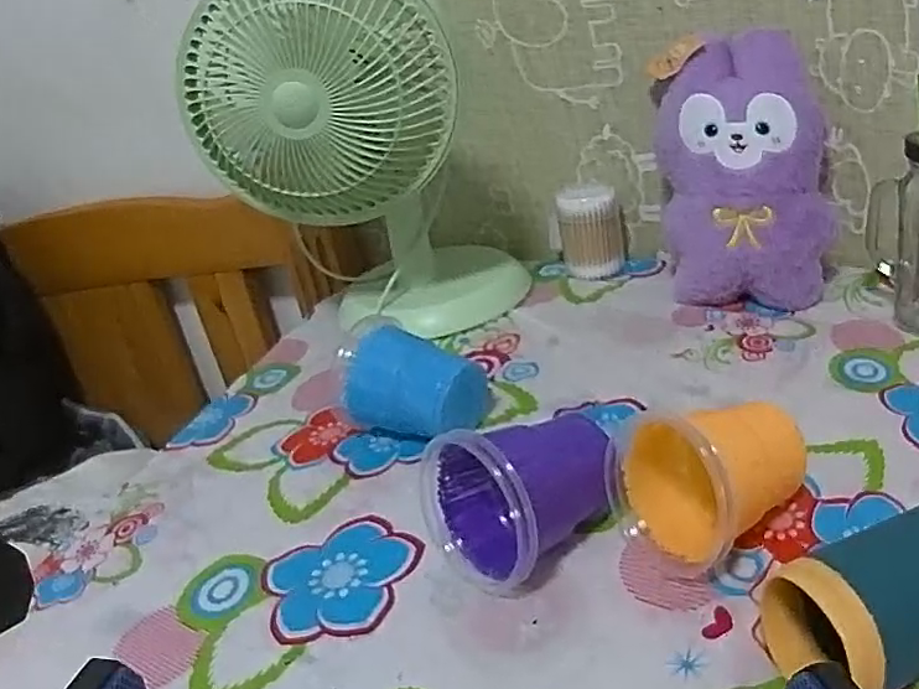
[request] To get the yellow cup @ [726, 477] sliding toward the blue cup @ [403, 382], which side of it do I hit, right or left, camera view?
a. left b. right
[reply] b
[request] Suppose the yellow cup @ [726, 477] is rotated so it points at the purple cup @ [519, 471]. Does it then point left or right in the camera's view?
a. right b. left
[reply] b
